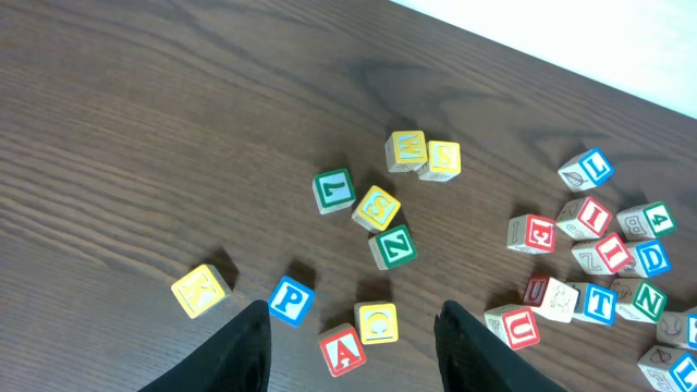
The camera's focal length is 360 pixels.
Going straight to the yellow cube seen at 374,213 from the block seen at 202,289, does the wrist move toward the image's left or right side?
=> right
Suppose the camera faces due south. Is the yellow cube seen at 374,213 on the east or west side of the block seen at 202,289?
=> west
